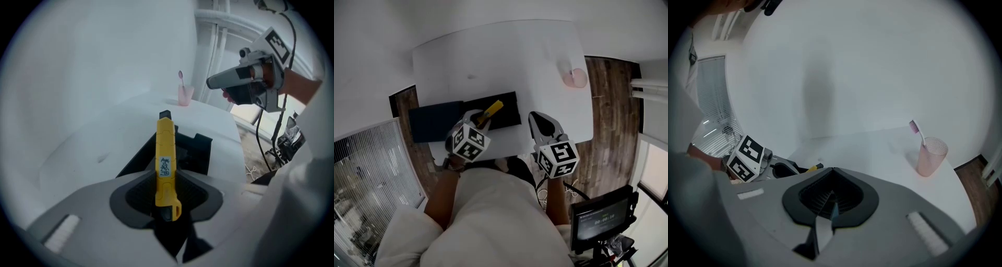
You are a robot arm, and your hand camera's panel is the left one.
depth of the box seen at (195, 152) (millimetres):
203
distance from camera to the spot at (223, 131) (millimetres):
279
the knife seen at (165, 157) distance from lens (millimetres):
107
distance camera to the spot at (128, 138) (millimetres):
227
